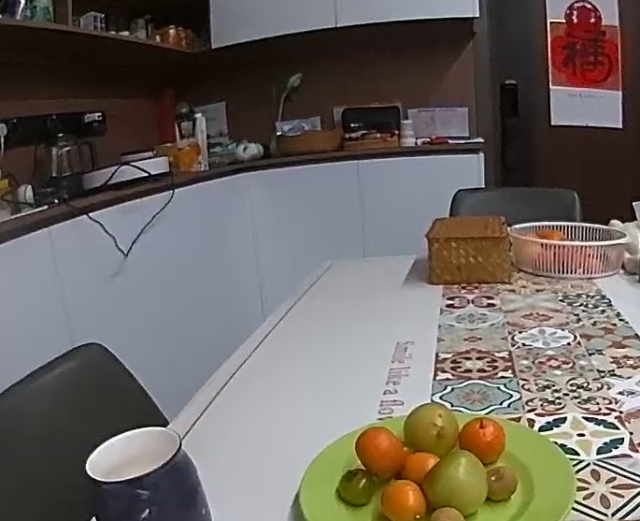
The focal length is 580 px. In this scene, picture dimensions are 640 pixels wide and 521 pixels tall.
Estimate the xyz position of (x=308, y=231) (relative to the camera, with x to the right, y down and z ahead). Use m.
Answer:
(-0.045, -0.113, 2.244)

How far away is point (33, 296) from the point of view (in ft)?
3.53

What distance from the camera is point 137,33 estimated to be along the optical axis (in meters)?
2.15

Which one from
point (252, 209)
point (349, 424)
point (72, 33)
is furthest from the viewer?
point (252, 209)

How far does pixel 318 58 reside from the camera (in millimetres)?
2387

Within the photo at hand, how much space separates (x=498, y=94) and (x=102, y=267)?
5.960 feet

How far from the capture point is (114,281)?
4.458 feet

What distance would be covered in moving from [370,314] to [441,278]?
204 millimetres

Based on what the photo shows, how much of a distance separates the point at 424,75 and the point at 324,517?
7.147 feet

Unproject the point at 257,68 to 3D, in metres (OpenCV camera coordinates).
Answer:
(-0.300, -0.854, 2.451)

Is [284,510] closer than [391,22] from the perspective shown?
Yes

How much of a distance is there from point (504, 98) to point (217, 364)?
65.24 inches

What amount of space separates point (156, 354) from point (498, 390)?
1.11 m

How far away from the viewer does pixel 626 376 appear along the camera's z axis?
1.958 feet

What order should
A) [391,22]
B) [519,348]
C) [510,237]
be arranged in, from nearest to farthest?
1. [519,348]
2. [510,237]
3. [391,22]

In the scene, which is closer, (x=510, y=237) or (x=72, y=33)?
(x=510, y=237)

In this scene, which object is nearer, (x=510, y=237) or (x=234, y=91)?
(x=510, y=237)

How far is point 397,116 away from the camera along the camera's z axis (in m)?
2.30

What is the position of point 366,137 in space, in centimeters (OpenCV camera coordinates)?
(16.4, -48.2, 220.3)

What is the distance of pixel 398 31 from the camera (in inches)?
86.68

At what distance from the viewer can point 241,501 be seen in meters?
0.46

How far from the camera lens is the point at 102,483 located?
363 mm

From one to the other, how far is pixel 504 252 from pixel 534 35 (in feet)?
5.74
